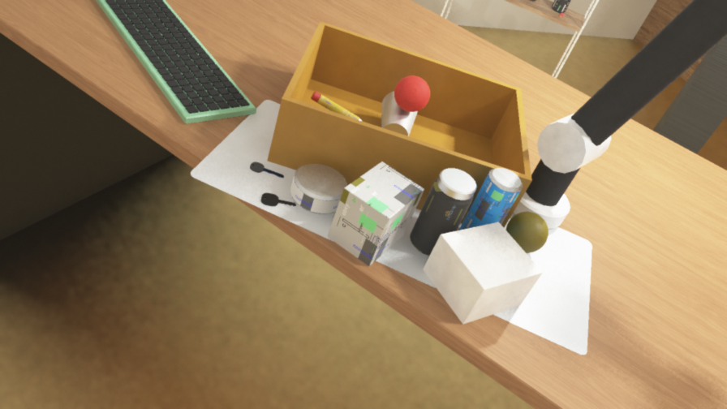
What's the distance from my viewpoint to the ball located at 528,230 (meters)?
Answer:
0.98 m
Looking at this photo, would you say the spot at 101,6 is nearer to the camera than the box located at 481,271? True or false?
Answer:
false
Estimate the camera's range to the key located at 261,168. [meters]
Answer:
0.99 m
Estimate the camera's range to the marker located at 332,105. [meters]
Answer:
1.03 m
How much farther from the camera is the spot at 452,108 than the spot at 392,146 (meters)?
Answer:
0.27 m
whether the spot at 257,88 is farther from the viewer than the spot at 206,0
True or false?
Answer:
false
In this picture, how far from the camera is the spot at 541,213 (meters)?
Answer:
1.06 m
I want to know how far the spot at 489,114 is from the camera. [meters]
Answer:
1.23 m
